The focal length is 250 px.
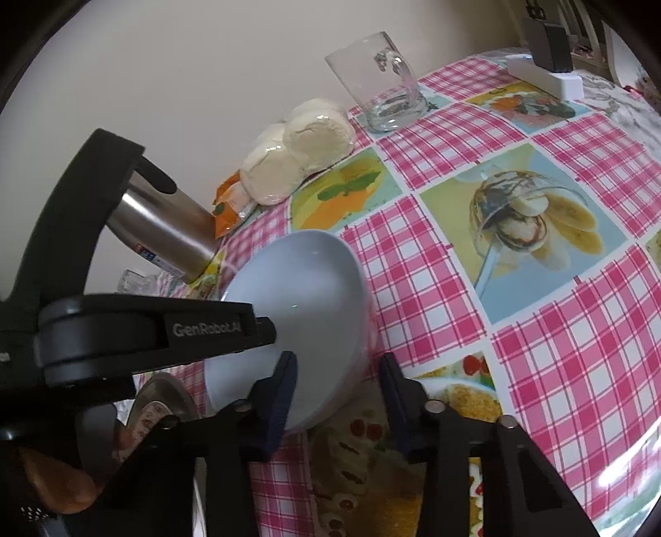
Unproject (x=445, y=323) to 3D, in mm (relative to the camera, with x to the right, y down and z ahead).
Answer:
(60, 17, 127)

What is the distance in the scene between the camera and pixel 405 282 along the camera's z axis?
0.153 meters

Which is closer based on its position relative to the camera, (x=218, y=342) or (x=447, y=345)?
(x=218, y=342)

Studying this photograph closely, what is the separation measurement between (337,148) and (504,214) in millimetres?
199

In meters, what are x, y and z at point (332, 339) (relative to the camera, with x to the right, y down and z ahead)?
(-0.002, 0.028, 0.146)

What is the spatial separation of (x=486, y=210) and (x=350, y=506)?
19.8cm

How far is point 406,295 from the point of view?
0.149 metres

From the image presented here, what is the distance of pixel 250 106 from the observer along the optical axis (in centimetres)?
34.7

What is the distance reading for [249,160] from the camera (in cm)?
25.8

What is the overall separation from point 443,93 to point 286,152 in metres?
0.223

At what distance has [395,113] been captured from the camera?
0.240m

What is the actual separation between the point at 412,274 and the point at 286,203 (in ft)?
0.651

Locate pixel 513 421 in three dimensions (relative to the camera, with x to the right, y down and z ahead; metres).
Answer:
(0.060, 0.044, 0.062)

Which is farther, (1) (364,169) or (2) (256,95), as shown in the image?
(2) (256,95)

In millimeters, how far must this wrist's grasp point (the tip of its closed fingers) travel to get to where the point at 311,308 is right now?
41

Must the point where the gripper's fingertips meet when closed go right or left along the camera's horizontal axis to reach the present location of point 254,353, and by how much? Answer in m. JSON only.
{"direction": "left", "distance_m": 0.054}

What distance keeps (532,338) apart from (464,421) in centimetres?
6.5

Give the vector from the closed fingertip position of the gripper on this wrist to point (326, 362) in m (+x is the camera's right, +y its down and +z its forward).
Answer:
(-0.006, 0.005, 0.014)

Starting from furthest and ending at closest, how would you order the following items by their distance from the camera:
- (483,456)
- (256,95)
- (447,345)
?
(256,95)
(447,345)
(483,456)

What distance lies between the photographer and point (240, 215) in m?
0.327

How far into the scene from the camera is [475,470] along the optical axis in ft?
0.270

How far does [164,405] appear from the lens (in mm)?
151

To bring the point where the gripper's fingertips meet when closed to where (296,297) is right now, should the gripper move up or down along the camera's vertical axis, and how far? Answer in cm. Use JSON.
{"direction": "up", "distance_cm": 3.3}

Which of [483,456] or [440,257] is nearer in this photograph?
[483,456]

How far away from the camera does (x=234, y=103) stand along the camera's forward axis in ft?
1.098

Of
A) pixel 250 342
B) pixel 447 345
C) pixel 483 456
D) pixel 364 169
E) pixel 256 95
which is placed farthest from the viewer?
pixel 256 95

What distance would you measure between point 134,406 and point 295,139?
0.335m
